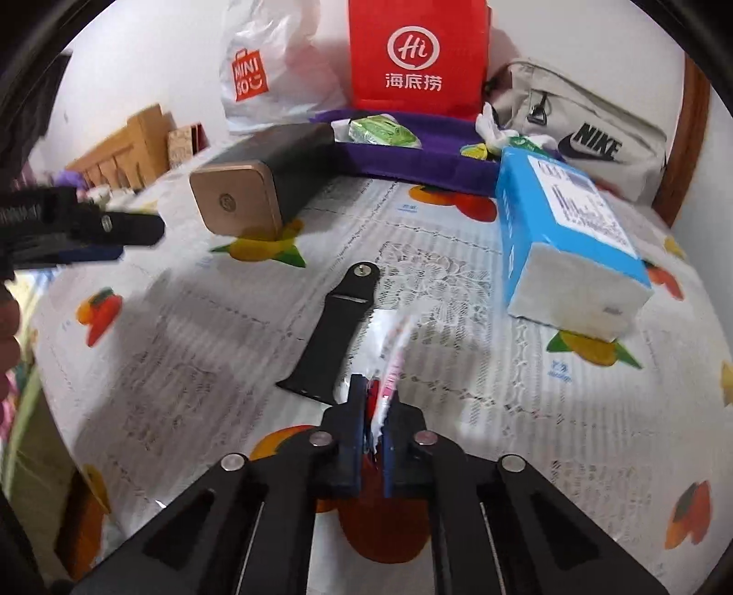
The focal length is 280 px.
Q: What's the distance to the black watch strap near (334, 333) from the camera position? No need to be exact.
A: Roughly 15 cm.
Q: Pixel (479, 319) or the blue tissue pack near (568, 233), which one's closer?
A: the blue tissue pack near (568, 233)
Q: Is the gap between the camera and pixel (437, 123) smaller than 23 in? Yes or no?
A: yes
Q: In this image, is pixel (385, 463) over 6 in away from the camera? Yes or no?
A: no
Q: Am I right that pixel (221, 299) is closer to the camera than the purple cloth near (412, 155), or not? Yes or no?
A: yes
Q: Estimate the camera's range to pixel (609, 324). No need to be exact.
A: Approximately 13 cm.
